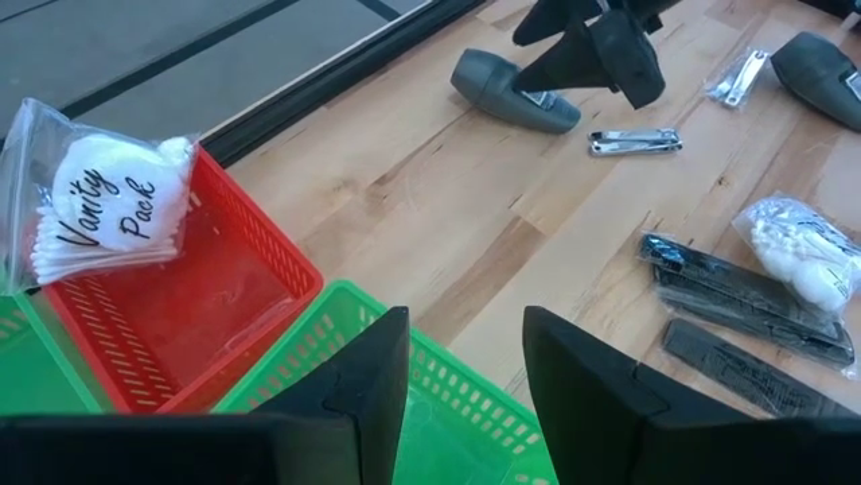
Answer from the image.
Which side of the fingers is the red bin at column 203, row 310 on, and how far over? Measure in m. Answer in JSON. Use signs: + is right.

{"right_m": -0.16}

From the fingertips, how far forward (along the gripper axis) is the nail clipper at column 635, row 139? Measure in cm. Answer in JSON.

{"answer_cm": 28}

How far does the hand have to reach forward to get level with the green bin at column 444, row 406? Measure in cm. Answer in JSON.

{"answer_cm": 11}

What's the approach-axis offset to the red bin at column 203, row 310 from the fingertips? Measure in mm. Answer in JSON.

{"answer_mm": 157}

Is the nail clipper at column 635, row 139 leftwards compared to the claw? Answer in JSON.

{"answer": false}

